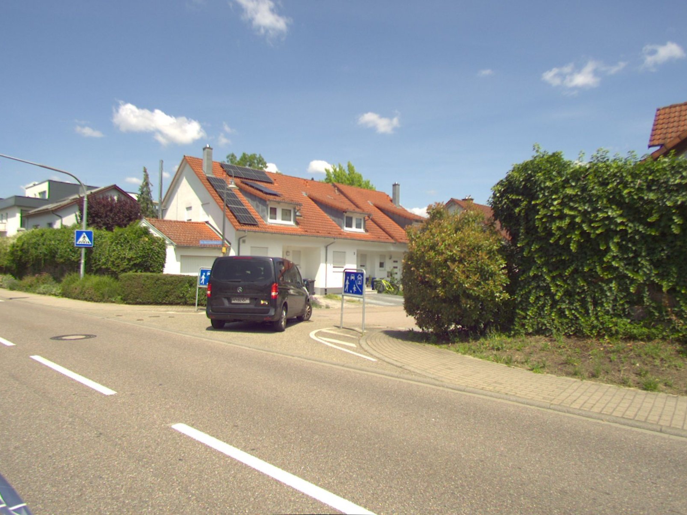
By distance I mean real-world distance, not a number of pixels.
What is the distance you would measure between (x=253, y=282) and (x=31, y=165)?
15018 mm

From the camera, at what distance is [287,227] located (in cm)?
2411

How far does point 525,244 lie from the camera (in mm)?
7942

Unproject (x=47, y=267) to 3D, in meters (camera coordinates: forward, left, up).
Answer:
(25.39, 18.16, -0.60)

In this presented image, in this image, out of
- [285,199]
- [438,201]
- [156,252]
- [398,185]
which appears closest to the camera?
[438,201]

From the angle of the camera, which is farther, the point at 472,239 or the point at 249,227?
the point at 249,227

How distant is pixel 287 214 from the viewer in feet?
81.2

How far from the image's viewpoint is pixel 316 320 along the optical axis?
14498mm

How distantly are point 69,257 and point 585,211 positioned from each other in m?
23.0

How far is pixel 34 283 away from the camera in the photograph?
23472mm

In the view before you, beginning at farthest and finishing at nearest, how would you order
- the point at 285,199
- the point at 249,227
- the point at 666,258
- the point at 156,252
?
1. the point at 285,199
2. the point at 249,227
3. the point at 156,252
4. the point at 666,258

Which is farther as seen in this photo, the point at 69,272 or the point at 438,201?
the point at 69,272

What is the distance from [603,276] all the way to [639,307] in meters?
0.68

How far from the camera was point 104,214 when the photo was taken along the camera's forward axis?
27.9 m

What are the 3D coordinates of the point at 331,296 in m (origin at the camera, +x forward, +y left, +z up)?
(24.65, 0.73, -2.20)

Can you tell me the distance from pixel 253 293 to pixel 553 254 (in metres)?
6.21

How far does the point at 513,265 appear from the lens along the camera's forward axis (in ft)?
28.8

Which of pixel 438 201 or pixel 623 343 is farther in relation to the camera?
pixel 438 201

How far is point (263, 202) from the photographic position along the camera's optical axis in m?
23.7

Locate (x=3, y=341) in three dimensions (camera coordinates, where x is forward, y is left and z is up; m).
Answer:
(8.33, 6.88, -1.66)

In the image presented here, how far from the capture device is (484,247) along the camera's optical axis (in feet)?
27.1

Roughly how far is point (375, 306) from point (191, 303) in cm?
965

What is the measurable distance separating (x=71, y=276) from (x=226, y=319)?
1471cm
